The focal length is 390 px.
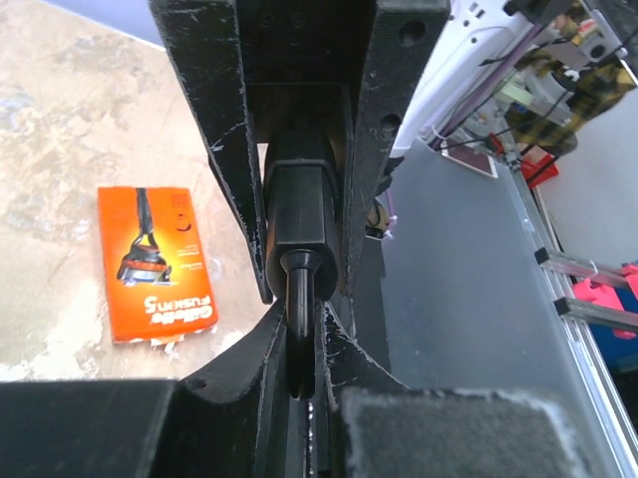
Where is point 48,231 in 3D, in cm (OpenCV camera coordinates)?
(-28.7, -1.1, 39.8)

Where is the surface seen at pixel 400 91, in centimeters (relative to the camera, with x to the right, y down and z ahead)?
(2.5, -5.0, 12.8)

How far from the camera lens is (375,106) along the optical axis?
0.13m

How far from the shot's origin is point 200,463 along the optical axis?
54 mm

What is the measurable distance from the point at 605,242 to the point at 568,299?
1.92 metres

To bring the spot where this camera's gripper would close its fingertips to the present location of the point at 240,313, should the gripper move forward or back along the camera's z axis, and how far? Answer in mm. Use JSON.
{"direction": "forward", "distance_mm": 298}

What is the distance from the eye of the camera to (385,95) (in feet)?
0.42

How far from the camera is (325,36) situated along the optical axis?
0.420ft

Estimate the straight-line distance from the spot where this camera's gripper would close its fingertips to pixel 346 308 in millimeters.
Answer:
367

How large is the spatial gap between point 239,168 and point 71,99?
1.626 feet

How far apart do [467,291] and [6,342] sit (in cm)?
59.3

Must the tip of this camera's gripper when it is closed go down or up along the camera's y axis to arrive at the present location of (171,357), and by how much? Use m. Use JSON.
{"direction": "down", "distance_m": 0.091}

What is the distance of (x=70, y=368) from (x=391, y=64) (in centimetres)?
37.4

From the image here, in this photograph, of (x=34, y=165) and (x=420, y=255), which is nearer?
(x=34, y=165)

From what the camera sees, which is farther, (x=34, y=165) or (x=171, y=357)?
(x=34, y=165)

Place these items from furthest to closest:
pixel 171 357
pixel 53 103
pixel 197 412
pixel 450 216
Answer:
pixel 450 216 > pixel 53 103 > pixel 171 357 > pixel 197 412

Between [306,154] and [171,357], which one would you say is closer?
[306,154]

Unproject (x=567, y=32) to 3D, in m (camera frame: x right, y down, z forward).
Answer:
(0.458, -0.397, 0.725)

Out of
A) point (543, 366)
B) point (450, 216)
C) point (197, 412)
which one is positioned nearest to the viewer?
point (197, 412)

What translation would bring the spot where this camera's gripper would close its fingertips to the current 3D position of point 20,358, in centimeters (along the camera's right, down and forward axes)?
(-25.5, 7.6, 18.3)

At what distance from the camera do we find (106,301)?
1.270 feet

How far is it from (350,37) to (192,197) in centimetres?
41.3

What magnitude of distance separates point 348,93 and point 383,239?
0.48 meters

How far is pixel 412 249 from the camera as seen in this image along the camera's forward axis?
24.78 inches

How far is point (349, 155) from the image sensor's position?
0.14 m

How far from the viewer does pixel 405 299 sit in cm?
56.4

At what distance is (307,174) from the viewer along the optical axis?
0.477 ft
